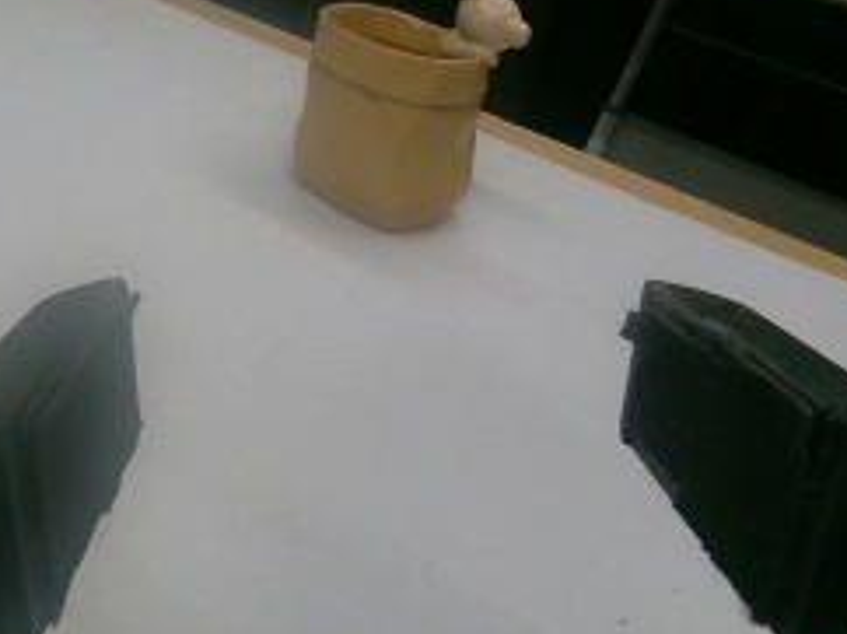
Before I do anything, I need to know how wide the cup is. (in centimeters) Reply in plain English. 7.5 cm or so.
